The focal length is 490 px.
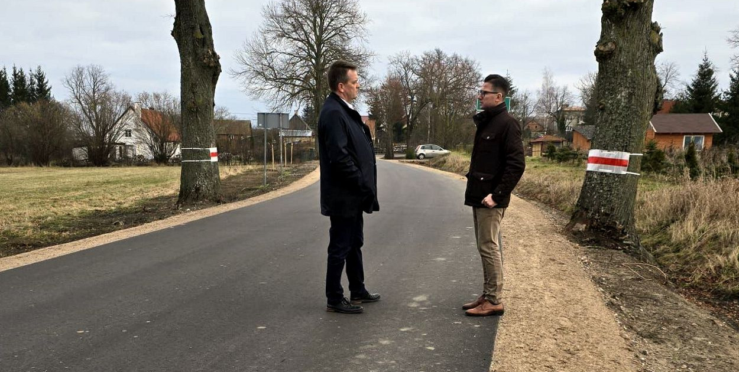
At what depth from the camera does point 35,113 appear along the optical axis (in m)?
41.6

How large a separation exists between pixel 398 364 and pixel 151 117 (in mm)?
48796

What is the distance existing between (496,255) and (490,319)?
498 millimetres

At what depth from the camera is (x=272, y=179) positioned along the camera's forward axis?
20.8 meters

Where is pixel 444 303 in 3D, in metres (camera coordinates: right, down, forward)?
(0.64, 1.01, 4.18)

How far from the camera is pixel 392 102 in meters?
57.5

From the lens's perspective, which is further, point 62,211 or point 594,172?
point 62,211

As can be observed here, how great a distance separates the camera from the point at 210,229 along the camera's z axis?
801cm

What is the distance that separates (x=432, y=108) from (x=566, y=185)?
4421 cm

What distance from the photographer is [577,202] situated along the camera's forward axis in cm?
687

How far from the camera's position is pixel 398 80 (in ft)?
191

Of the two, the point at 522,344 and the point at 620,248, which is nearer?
the point at 522,344

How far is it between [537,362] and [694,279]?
3036mm

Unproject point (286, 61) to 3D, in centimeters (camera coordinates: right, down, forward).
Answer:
(-659, -987, 3878)

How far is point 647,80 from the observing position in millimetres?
6387

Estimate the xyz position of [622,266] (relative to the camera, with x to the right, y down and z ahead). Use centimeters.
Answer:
(276, 87, 533)

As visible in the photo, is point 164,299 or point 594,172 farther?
point 594,172

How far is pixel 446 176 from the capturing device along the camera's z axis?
22.0m

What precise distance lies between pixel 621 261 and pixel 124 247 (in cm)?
623

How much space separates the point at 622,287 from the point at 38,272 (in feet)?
19.8

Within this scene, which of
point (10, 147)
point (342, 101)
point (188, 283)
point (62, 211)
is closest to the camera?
point (342, 101)

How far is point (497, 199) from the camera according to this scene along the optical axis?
3.74m

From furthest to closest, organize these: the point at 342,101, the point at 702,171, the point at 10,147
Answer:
1. the point at 10,147
2. the point at 702,171
3. the point at 342,101
